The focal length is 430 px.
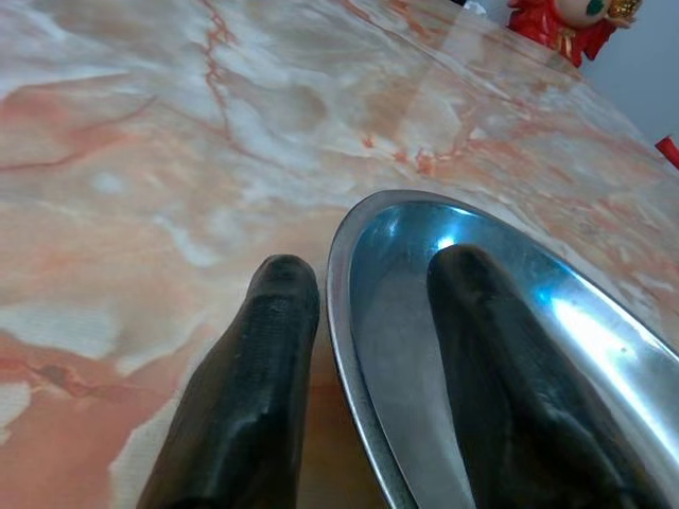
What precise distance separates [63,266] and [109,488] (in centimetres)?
7.3

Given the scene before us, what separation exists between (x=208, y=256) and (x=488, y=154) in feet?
0.841

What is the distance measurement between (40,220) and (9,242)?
0.013 metres

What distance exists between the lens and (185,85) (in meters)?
0.242

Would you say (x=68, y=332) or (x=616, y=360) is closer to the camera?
(x=68, y=332)

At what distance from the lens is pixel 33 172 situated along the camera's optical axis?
0.161 metres

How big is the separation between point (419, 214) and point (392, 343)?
2.22 inches

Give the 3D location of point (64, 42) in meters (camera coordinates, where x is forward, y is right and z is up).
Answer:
(0.227, -0.149, 0.113)

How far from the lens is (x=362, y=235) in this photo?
0.145 metres

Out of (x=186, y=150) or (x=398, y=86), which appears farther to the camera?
(x=398, y=86)

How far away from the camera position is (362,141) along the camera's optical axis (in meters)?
0.276

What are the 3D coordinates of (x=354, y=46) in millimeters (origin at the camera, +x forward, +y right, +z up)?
(396, 10, 194)

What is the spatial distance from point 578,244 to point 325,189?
19.0 centimetres

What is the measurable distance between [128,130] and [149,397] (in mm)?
131

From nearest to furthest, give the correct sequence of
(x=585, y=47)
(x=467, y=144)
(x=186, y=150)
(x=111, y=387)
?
1. (x=111, y=387)
2. (x=186, y=150)
3. (x=467, y=144)
4. (x=585, y=47)

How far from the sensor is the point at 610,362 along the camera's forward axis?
0.207 m

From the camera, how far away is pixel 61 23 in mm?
237

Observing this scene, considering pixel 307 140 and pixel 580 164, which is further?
pixel 580 164

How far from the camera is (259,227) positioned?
0.187 meters

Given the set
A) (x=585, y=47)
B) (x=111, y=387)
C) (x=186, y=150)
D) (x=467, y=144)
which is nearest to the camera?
(x=111, y=387)

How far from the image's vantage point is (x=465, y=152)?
1.073 feet

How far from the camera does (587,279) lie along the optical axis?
212 mm

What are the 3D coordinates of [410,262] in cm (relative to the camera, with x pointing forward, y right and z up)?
(18.0, 2.7, -0.3)
